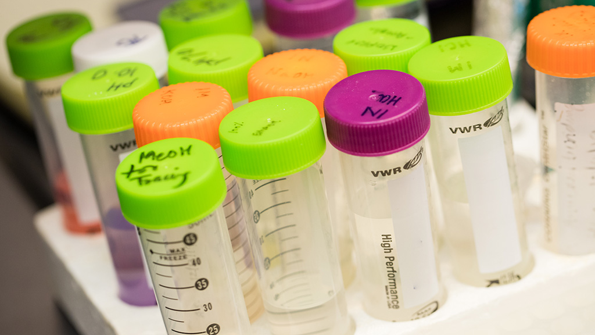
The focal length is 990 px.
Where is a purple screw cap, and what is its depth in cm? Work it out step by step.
Position in the image: (376, 113)
Opposite edges: (324, 120), (426, 105)
Apparent size = √((426 - 324)² + (120 - 105)²) = 103 px
Physical size ≈ 3.3 cm
Distance from the camera = focal length × physical size / apparent size = 990 × 3.3 / 103 = 31.7 cm
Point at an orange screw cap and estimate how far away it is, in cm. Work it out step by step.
Position in the image: (296, 75)
Opposite edges: (248, 79), (346, 70)
Apparent size = √((346 - 248)² + (79 - 70)²) = 98 px
Physical size ≈ 3.5 cm
Distance from the camera = focal length × physical size / apparent size = 990 × 3.5 / 98 = 35.4 cm
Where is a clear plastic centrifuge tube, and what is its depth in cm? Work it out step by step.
Position in the image: (475, 158)
Opposite edges: (455, 38), (494, 285)
Apparent size = √((494 - 455)² + (285 - 38)²) = 250 px
Physical size ≈ 8.7 cm
Distance from the camera = focal length × physical size / apparent size = 990 × 8.7 / 250 = 34.5 cm
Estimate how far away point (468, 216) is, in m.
0.356
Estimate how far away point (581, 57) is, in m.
0.337
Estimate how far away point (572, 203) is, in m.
0.368
